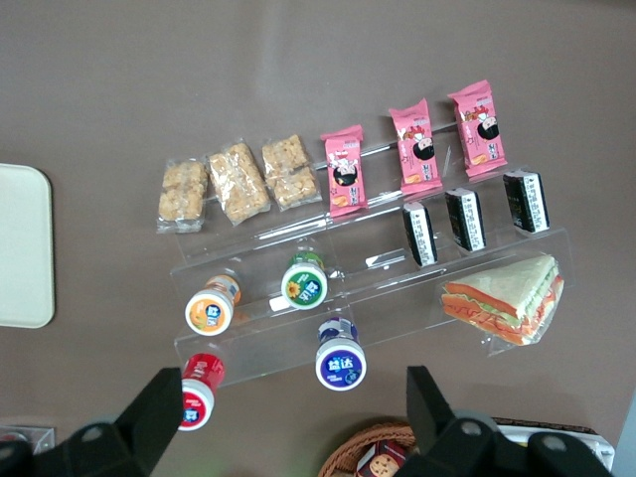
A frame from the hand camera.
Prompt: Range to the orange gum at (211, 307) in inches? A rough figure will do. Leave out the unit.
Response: 18

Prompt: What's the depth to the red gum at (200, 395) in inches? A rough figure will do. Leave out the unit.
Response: 16

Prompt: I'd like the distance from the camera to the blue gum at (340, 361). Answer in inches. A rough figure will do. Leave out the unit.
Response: 16

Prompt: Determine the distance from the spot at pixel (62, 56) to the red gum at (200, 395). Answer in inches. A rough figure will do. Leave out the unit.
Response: 21

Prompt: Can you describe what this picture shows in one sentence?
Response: A clear tiered stand on a grey surface holds wrapped snacks, small black-and-white packages, round-lidded containers and a sandwich, with dark gripper fingers at the bottom of the view.

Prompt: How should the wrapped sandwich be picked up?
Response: Gently, without squeezing the soft bread.

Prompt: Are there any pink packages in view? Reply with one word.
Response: Yes

